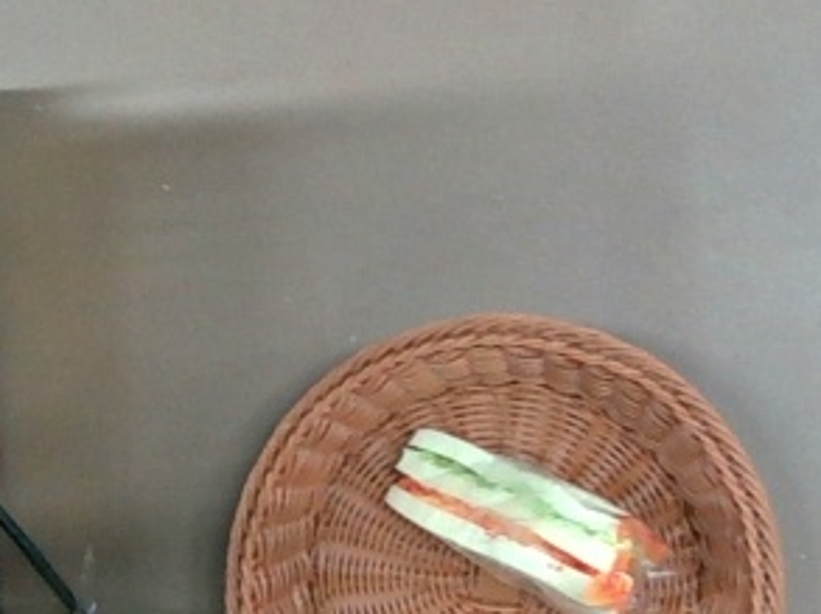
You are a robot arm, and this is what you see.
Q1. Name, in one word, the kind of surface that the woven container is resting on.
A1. Table

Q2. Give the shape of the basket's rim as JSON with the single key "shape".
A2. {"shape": "round"}

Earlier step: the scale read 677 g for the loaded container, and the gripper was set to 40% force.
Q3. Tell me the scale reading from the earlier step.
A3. 677 g

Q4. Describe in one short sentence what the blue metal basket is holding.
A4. The basket is brown and woven, not blue metal, and it holds a wrapped sandwich.

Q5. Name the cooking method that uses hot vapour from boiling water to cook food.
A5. Steaming

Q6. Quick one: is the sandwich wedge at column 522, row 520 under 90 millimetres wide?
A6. Yes.

